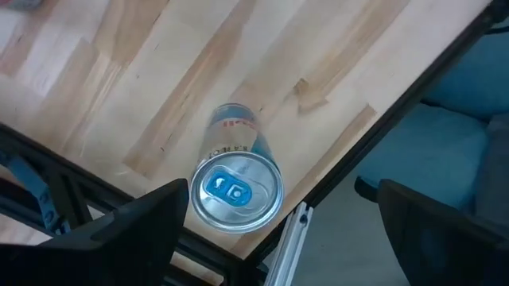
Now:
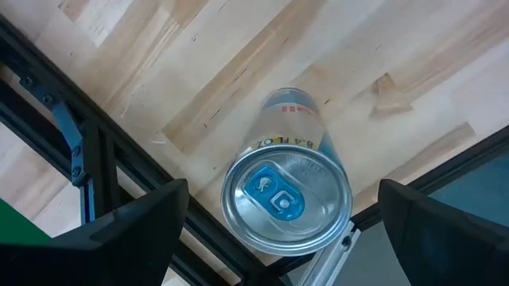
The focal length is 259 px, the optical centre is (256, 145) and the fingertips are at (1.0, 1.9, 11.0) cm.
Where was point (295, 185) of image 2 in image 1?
[241, 179]
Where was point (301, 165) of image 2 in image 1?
[243, 164]
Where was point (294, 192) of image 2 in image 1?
[242, 184]
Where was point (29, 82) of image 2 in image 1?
out of view
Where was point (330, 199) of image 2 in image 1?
[268, 183]
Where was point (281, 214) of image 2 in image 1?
[237, 201]
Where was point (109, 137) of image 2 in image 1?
[73, 179]
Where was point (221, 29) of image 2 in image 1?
[160, 64]
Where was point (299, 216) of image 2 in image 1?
[249, 200]
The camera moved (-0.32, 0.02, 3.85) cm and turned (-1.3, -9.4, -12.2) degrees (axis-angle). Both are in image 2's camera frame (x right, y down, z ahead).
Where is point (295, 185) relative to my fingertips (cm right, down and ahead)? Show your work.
Match in image 1: (241, 179)
Lens distortion: small
With the camera's turn undone = (241, 179) rotated by (1.3, 9.4, 12.2) degrees = (277, 174)
Shift in x = 277 - 295 = -18 px
Pixels from centre = 277 - 256 = 21 px
Depth = (focal length * move right - pixels from centre * move ahead) / shift = (259 * (-0.32) - 21 * 3.85) / (-18) = (-82.88 - 80.85) / (-18) = -163.73 / (-18) = 9.1 cm
Right of the camera = (x - centre x) * depth / focal length = (295 - 256) * 9.1 / 259 = 1.4 cm
Down from the camera = (y - centre y) * depth / focal length = (185 - 145) * 9.1 / 259 = 1.4 cm
Offset = (right, down, depth) - fingertips = (1.4, 1.4, 9.1) - (1.0, 1.9, 11.0) = (0.4, -0.5, -1.9) cm
Would closing now pinch that exact spot? maybe
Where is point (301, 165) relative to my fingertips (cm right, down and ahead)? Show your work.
Match in image 1: (243, 164)
Lens distortion: small
With the camera's turn undone = (243, 164) rotated by (1.3, 9.4, 12.2) degrees = (282, 160)
Shift in x = 282 - 301 = -19 px
Pixels from centre = 282 - 256 = 26 px
Depth = (focal length * move right - pixels from centre * move ahead) / shift = (259 * (-0.32) - 26 * 3.85) / (-19) = (-82.88 - 100.1) / (-19) = -182.98 / (-19) = 9.6 cm
Right of the camera = (x - centre x) * depth / focal length = (301 - 256) * 9.6 / 259 = 1.7 cm
Down from the camera = (y - centre y) * depth / focal length = (165 - 145) * 9.6 / 259 = 0.7 cm
Offset = (right, down, depth) - fingertips = (1.7, 0.7, 9.6) - (1.0, 1.9, 11.0) = (0.7, -1.2, -1.4) cm
Would closing now pinch that exact spot? maybe
